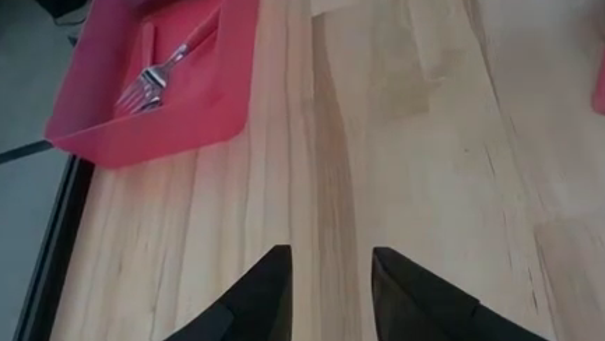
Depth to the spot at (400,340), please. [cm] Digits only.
8.5
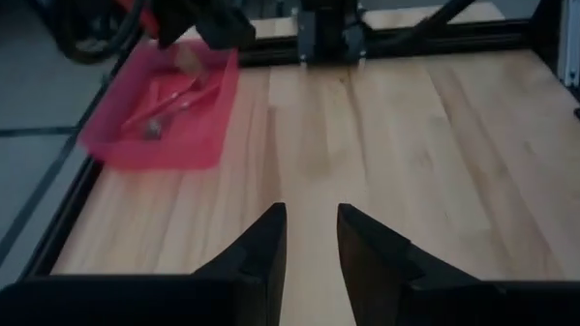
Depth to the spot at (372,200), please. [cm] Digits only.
39.4
